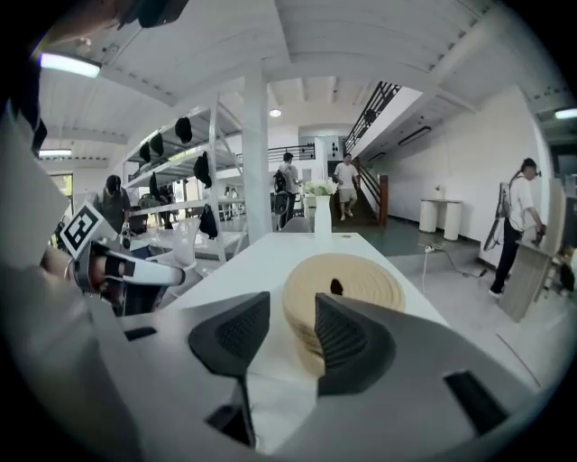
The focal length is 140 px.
How far off is the spot at pixel (412, 189) from whoever took this picture? No need to be exact.
About 2.9m.
Can you estimate how far the spot at pixel (412, 189) is from the spot at pixel (369, 206)? No need to be exact.
About 1.3m.
What's the distance to the spot at pixel (289, 259) from the camera position? No need to be exact.
About 0.5m.
What's the depth of the spot at pixel (258, 197) in this frame? No need to be exact.
About 1.4m.
